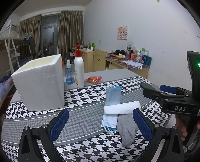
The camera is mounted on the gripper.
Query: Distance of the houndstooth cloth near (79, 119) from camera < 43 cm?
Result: Yes.
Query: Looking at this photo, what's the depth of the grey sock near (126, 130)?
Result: 14.9 cm.
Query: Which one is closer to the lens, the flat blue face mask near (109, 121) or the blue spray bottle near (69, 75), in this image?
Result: The flat blue face mask.
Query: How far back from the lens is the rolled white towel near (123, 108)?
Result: 20.7 cm.
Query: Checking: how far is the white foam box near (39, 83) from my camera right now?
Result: 17.0 cm.
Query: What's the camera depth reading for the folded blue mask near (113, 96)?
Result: 21.8 cm.
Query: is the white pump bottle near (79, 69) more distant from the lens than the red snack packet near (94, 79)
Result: No.
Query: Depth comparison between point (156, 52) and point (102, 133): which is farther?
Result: Point (156, 52).
